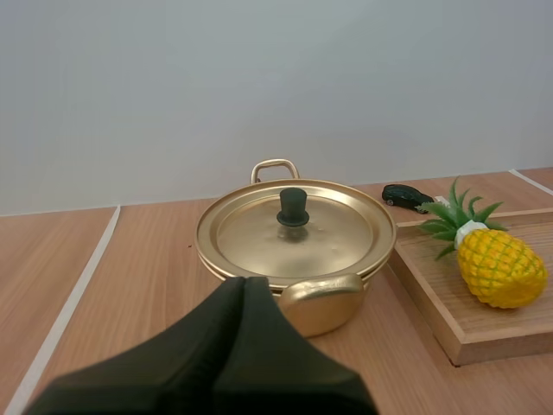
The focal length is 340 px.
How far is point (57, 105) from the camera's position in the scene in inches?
15.98

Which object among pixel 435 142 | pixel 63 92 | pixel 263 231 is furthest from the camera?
pixel 435 142

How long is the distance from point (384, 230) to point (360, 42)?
26.7 centimetres

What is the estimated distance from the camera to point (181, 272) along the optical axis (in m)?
0.352

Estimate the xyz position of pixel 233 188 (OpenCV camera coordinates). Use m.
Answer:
(-0.072, -0.027, 0.497)

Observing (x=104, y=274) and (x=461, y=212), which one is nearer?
(x=461, y=212)

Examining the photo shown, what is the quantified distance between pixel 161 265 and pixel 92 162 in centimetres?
19.5

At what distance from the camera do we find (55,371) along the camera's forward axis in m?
0.255

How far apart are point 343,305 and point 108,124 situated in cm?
36.7

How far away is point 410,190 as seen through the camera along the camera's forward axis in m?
0.450

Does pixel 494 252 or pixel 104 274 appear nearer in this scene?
pixel 494 252

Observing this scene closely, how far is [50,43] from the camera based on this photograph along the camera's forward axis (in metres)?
0.373

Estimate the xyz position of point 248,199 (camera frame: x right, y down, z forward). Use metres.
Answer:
(-0.035, -0.007, 0.342)

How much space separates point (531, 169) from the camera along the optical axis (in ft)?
1.818

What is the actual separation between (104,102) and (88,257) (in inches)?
7.45

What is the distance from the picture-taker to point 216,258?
0.252m

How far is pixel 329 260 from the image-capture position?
24.9 cm

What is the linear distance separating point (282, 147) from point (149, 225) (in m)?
0.208

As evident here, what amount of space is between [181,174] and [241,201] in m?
0.174

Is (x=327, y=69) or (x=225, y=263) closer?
(x=225, y=263)

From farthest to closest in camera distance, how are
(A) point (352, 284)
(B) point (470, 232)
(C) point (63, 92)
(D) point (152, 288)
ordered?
1. (C) point (63, 92)
2. (D) point (152, 288)
3. (B) point (470, 232)
4. (A) point (352, 284)

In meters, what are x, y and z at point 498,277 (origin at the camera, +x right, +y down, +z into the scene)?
(0.168, 0.055, 0.258)

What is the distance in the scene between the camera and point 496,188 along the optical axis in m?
0.499
